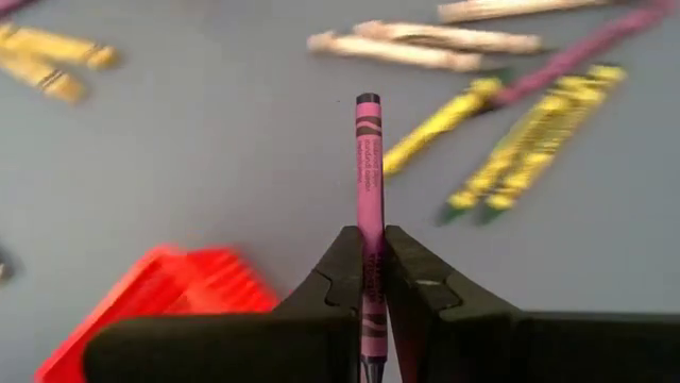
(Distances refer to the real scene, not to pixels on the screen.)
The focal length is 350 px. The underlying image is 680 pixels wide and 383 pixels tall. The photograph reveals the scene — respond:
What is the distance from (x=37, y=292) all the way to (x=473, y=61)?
0.32 m

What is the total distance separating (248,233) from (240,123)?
0.06 meters

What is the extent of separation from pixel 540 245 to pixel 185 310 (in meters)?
0.20

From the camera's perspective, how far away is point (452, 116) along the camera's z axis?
6.71 inches

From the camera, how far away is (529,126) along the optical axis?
165mm

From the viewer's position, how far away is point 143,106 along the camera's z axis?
0.681 ft

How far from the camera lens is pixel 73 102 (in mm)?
217

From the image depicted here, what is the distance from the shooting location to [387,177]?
0.18 meters

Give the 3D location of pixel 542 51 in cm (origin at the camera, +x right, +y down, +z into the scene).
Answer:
(9.6, -6.5, 16.2)

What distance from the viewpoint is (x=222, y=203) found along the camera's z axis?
204mm

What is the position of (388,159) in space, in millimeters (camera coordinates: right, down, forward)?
(26, -16, 179)

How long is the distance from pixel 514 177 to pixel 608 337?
0.15 m

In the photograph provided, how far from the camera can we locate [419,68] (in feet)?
0.57

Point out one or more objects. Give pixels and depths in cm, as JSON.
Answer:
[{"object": "purple crayon", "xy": [368, 170], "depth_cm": 10.4}]

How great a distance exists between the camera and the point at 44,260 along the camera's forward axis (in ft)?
0.78

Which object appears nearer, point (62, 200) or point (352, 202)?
point (352, 202)

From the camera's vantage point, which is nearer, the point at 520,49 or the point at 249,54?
the point at 520,49

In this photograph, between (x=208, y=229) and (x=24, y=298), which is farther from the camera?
(x=24, y=298)
